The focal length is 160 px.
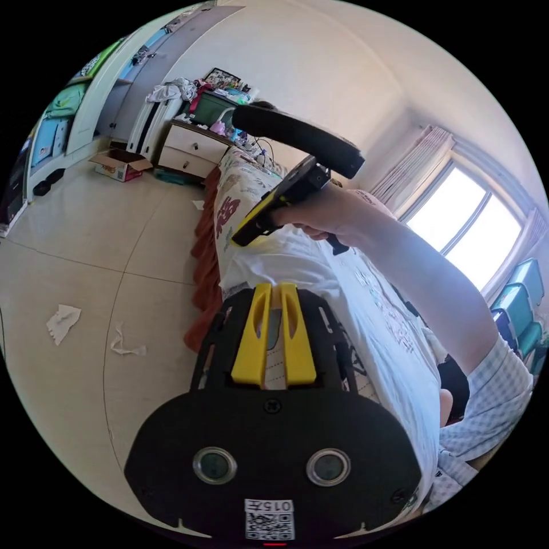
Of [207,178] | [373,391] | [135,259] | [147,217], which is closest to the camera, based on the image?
[373,391]

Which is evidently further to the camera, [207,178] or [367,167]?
[367,167]

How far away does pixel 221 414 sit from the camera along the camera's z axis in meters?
0.04

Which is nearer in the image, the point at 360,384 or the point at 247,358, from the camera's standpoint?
the point at 247,358

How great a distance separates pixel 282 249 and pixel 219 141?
1.32 meters

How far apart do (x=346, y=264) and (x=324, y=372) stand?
346 mm

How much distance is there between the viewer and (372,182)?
190.8 centimetres

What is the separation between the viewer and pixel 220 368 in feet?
0.20

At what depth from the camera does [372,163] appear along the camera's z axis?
6.087 feet

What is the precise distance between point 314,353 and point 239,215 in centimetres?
34.3

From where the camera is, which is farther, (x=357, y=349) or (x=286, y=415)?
(x=357, y=349)

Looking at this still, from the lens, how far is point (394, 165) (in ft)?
5.29

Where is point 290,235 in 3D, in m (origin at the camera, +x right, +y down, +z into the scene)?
(0.023, -0.079, 0.281)

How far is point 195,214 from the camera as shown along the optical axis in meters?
0.94

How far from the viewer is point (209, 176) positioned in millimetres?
1089

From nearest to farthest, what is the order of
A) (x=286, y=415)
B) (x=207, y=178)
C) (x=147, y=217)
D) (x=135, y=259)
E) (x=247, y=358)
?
(x=286, y=415) → (x=247, y=358) → (x=135, y=259) → (x=147, y=217) → (x=207, y=178)

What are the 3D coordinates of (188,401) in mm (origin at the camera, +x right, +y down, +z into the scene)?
(-33, 45, 43)

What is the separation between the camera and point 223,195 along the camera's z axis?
474 mm

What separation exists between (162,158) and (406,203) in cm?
285.5

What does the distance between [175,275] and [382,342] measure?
0.73 m

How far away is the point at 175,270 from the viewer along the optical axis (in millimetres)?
616

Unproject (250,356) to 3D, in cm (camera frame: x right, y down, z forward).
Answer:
(-1.2, 3.5, 6.8)

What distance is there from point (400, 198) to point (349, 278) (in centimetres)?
226.0
